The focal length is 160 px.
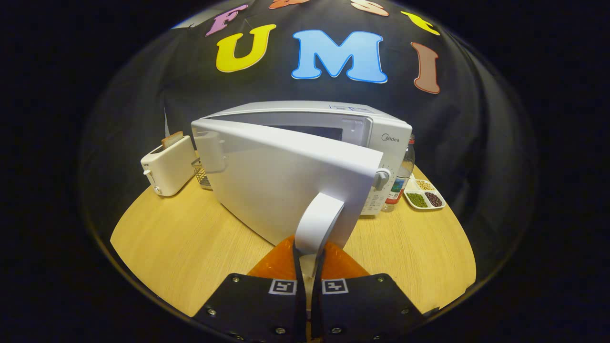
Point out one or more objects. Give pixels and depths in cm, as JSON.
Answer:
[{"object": "microwave door handle", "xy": [318, 221], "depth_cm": 10.6}]

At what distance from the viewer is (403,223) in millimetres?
315

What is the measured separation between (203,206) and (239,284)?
406 mm

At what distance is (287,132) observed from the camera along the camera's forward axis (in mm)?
135

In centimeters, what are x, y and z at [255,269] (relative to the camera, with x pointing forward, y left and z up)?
(8.4, 3.6, -7.1)

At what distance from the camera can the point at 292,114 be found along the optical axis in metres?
0.22

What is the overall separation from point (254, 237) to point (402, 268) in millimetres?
317

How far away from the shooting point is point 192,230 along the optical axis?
0.29 meters

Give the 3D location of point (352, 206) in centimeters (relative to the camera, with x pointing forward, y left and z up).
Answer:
(11.3, -3.3, -2.5)

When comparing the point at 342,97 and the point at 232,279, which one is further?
the point at 342,97

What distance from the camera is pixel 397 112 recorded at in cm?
48.6

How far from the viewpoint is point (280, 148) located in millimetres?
122

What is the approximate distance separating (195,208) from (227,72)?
671 mm

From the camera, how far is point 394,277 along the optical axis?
0.661 ft

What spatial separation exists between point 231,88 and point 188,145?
0.35m

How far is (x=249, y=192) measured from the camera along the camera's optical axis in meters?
0.20

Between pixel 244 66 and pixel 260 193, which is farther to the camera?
pixel 244 66

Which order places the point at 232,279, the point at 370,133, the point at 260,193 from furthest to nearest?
the point at 370,133 → the point at 260,193 → the point at 232,279
